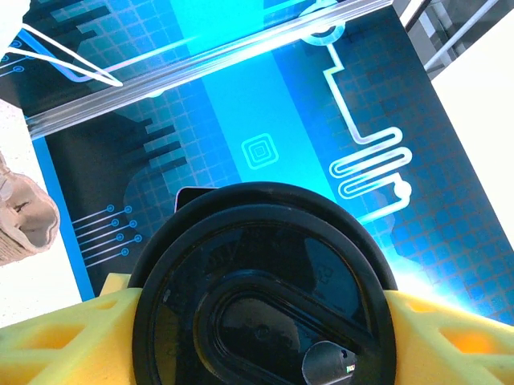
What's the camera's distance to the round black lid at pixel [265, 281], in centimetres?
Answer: 8.5
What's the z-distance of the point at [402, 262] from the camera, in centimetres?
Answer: 71.2
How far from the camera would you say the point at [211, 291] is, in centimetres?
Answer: 8.5
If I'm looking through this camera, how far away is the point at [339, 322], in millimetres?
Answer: 82
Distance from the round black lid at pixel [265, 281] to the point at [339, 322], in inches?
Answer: 0.9
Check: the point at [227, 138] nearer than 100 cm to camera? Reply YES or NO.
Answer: YES
